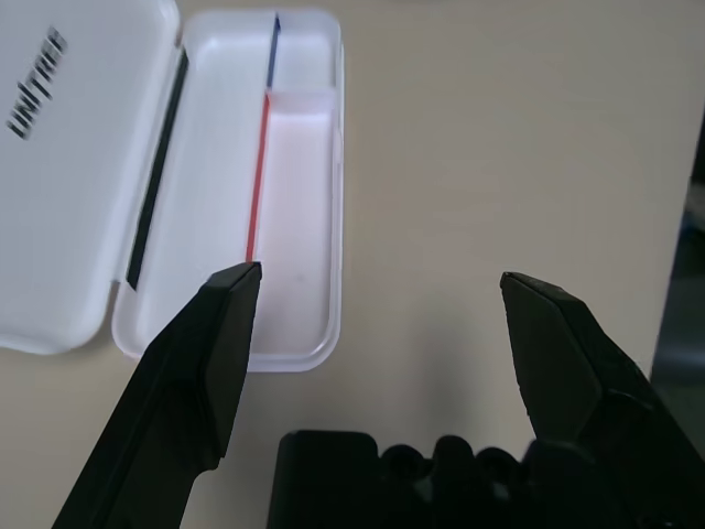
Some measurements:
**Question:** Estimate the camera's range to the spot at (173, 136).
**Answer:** 0.229 meters

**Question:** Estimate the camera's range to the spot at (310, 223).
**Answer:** 0.198 meters

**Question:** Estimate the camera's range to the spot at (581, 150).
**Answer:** 0.218 meters

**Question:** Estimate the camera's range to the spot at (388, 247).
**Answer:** 0.192 meters

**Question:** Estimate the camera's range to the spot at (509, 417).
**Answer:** 0.164 meters

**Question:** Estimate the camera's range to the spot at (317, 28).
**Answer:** 0.256 meters

